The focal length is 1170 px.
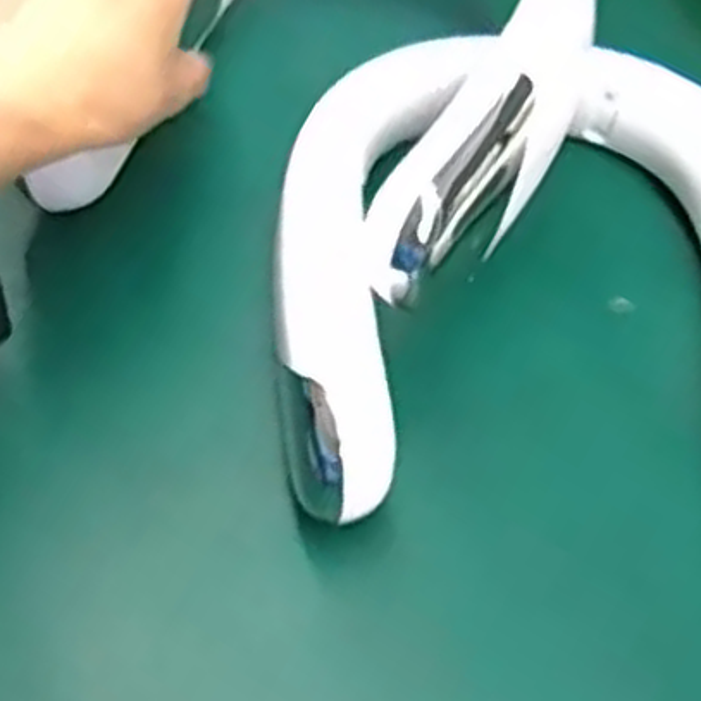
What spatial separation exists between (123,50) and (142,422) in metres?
0.123

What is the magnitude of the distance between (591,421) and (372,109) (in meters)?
0.136

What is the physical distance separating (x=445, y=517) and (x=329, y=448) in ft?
0.178

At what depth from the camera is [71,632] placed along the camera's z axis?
347 mm

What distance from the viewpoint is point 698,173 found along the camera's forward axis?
0.438 m

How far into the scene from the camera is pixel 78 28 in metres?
0.339

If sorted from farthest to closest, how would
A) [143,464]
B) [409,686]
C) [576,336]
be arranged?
[576,336] > [143,464] > [409,686]

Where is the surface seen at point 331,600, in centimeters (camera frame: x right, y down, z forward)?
(-0.6, 7.7, 36.3)

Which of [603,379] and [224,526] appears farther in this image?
[603,379]

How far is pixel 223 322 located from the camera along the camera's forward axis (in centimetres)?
41.8

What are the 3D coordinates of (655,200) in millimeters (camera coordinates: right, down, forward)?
(119, -59, 458)

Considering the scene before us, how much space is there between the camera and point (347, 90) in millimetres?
428

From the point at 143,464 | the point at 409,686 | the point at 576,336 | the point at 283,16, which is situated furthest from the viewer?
the point at 283,16

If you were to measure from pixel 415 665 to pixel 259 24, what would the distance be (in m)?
0.284

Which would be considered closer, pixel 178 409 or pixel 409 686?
pixel 409 686

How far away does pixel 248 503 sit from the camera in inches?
14.89

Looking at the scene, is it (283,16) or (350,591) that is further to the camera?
(283,16)

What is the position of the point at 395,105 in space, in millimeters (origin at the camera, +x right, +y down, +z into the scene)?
(16, -90, 425)

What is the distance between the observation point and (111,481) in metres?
0.377

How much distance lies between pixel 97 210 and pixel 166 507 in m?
0.126

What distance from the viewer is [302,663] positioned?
0.351 metres

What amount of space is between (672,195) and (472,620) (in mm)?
191

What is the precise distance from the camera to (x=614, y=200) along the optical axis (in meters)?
0.458
